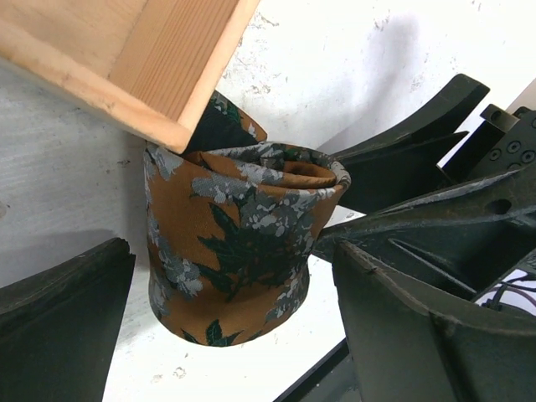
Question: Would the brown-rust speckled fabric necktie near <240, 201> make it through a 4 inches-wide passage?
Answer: Yes.

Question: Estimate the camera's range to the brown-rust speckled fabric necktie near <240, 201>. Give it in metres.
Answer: It's about 0.110 metres away.

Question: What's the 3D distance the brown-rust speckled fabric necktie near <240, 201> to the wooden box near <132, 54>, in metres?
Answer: Roughly 0.063 metres.

